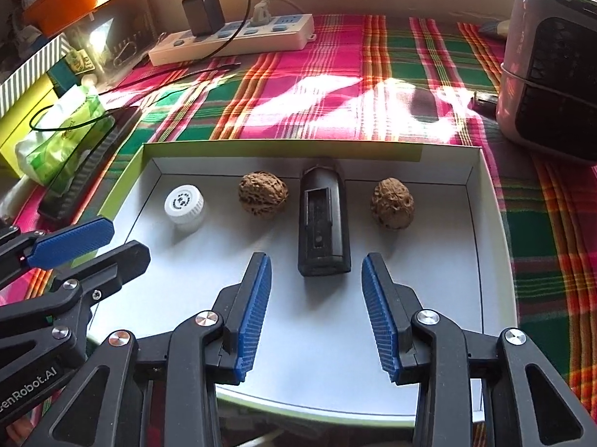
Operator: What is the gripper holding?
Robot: Nothing
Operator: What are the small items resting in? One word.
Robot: Box
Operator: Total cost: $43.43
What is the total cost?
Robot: The total cost is $43.43.
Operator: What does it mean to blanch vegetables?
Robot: Boil briefly, then cool quickly
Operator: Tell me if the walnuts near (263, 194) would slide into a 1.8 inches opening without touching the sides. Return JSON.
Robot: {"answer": true}
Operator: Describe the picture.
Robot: Black robot grippers with blue pads reach over a shallow white box holding two walnuts, a white cap and a black object, on a colorful plaid cloth.
